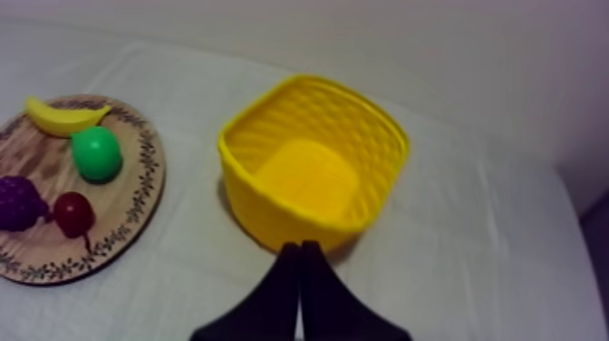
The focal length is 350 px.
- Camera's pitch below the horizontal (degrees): 48
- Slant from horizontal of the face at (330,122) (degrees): 84
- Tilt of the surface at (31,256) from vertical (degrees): 81
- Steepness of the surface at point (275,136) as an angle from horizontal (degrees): 71
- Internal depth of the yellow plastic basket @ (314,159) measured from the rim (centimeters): 10
